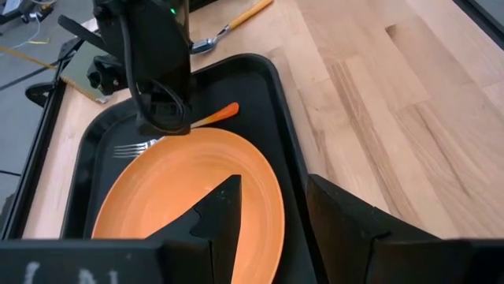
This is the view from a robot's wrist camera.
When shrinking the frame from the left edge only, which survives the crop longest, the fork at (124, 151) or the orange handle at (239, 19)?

the orange handle

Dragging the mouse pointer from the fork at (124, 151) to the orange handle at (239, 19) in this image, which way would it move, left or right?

right

